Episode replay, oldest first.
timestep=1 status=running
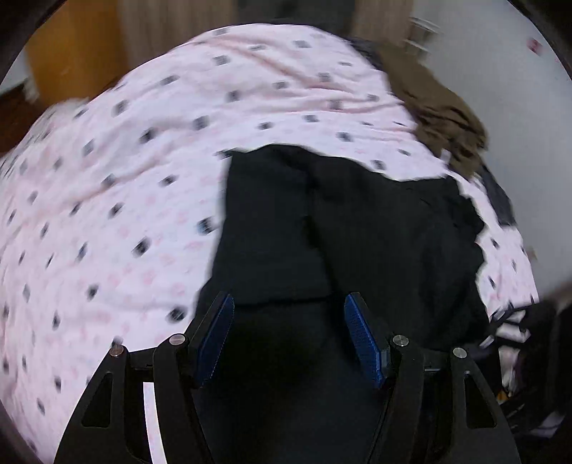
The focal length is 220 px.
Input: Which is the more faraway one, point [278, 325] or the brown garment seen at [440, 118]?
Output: the brown garment seen at [440, 118]
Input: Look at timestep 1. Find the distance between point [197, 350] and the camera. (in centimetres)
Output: around 7.4 cm
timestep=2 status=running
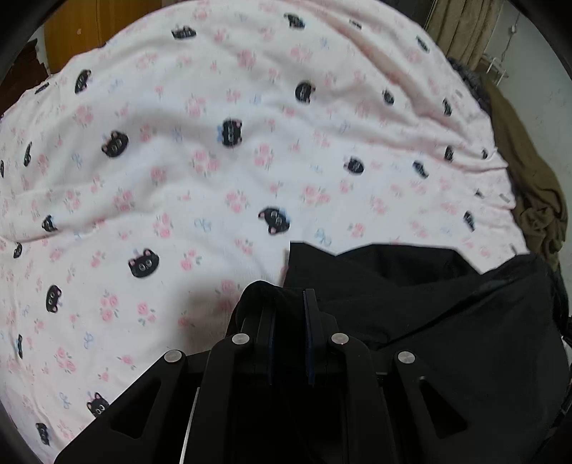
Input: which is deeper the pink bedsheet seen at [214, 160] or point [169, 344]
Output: the pink bedsheet seen at [214, 160]
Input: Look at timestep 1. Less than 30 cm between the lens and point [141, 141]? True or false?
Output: false
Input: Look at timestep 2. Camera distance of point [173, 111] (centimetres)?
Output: around 18.4 cm
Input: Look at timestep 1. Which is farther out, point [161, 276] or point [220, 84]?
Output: point [220, 84]
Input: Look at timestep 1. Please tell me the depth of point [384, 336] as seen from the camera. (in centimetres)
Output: around 8.0 cm
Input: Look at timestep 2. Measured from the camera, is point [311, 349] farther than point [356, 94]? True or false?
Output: false
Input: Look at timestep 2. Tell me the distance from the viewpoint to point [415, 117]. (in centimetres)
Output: around 27.8 cm
